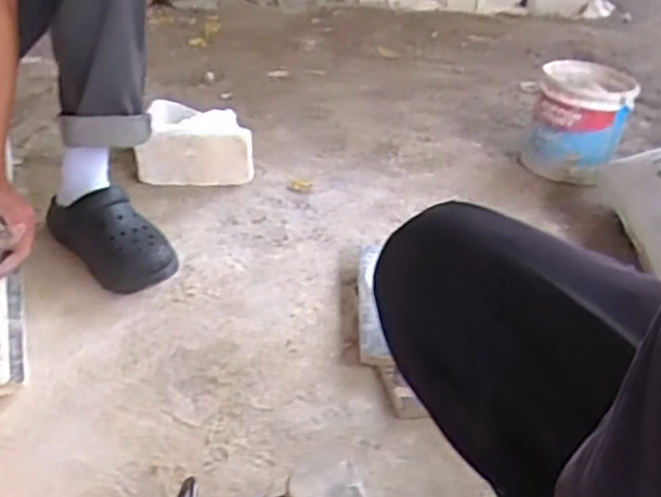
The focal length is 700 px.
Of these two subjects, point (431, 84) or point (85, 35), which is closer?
point (85, 35)

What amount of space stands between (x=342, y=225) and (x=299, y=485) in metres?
0.56

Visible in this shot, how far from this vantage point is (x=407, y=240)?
1.688ft

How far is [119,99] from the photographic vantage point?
35.60 inches

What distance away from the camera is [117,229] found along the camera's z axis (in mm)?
959

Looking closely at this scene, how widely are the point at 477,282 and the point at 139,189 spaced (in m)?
0.85

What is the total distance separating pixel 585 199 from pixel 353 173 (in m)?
0.45

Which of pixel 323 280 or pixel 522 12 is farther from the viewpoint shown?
pixel 522 12

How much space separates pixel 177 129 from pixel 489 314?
2.996 feet

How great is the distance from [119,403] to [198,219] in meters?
0.40

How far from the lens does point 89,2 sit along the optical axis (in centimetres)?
79.3

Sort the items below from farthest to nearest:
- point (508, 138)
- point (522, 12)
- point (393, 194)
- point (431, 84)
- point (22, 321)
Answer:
point (522, 12) > point (431, 84) > point (508, 138) > point (393, 194) > point (22, 321)

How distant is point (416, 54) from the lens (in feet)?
7.10

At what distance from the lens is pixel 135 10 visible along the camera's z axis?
816 mm

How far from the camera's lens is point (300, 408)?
2.823ft

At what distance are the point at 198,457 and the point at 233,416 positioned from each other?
0.221 ft

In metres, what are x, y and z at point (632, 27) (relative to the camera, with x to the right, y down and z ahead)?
(1.082, -0.791, 2.527)

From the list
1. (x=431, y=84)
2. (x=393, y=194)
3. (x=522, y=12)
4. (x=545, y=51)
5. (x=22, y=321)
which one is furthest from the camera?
(x=522, y=12)

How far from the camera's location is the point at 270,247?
1.12m

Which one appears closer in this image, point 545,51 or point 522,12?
point 545,51

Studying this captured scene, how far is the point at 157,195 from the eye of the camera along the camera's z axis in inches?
47.25

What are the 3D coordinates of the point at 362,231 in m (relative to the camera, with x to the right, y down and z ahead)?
(0.054, -0.029, 1.201)

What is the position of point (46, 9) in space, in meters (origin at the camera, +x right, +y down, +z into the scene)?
(-0.334, -0.280, 0.827)
